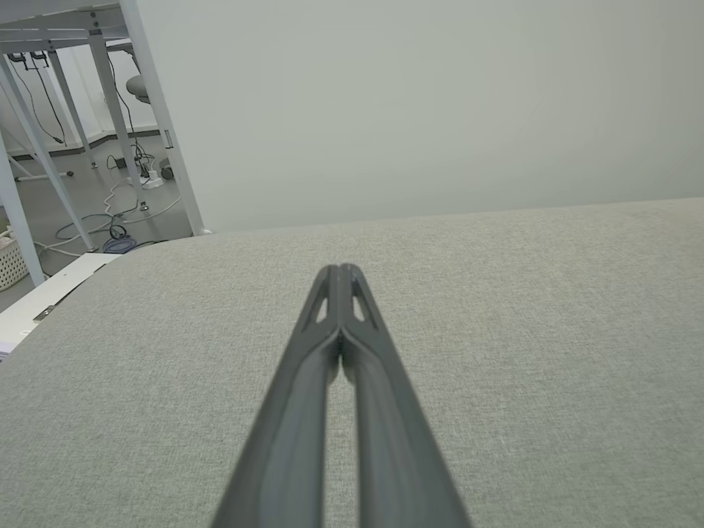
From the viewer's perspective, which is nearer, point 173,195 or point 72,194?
point 173,195

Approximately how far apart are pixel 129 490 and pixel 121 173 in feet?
7.670

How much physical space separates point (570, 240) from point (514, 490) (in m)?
0.282

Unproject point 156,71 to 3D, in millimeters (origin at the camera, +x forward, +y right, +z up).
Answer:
(581, -341, 338)

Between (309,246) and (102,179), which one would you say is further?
(102,179)

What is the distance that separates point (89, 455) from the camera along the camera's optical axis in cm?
22.6

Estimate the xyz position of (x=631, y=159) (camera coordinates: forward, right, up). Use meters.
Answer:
(0.676, 0.517, 0.194)

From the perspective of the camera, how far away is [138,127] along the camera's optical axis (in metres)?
2.508

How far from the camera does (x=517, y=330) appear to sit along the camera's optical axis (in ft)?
0.944

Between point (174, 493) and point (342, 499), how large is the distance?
101 millimetres

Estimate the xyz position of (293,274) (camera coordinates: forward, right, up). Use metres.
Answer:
(0.373, -0.061, -0.011)

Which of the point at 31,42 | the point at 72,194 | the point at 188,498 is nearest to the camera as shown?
the point at 188,498

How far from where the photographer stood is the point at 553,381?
0.249m

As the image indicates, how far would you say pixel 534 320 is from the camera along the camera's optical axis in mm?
296

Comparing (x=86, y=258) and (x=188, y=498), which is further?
(x=86, y=258)

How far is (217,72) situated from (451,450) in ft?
2.101

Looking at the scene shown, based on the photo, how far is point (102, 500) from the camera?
203mm

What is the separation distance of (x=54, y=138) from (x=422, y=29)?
105.57 inches

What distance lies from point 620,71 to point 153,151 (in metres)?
2.324

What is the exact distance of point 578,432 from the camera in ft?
0.729

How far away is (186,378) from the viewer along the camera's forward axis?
0.272 m

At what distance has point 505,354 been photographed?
10.62 inches

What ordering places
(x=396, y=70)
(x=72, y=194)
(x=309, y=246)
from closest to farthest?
(x=309, y=246)
(x=396, y=70)
(x=72, y=194)
